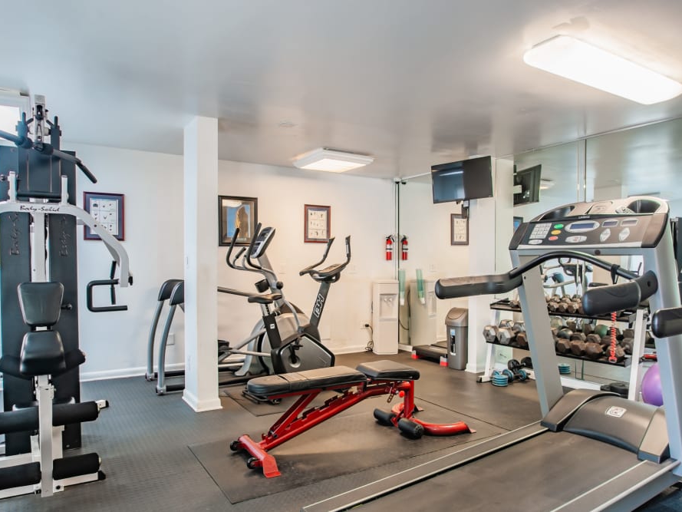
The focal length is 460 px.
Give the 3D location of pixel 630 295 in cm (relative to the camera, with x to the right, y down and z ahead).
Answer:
(110, 15, 175)

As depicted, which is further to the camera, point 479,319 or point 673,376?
point 479,319

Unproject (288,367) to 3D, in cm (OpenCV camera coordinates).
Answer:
(-50, 107, 438)

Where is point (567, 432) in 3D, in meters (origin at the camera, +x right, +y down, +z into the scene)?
(1.23, 0.96, 2.51)

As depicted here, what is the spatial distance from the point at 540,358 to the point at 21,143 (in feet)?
10.5

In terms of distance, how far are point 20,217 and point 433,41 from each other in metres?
2.71

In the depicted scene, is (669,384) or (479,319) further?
(479,319)

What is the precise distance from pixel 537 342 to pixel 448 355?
2965mm

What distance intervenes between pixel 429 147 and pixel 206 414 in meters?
3.42

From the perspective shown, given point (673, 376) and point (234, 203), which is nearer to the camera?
point (673, 376)

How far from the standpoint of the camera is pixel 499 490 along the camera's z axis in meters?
1.92

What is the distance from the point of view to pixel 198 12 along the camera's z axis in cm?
217

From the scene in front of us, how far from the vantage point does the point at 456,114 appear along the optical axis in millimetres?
3776

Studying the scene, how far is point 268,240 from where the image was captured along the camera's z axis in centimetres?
421

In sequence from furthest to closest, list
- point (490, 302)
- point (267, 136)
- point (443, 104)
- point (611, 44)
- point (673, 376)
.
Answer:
point (490, 302), point (267, 136), point (443, 104), point (611, 44), point (673, 376)

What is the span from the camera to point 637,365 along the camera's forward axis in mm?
3710

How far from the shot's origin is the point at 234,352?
14.7 ft

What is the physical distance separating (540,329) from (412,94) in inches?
72.8

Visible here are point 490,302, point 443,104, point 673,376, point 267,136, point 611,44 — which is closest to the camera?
point 673,376

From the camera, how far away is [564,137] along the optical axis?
4.45 m

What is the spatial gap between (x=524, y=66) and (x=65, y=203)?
9.51ft

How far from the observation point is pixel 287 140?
452 cm

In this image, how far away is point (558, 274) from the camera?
16.2 feet
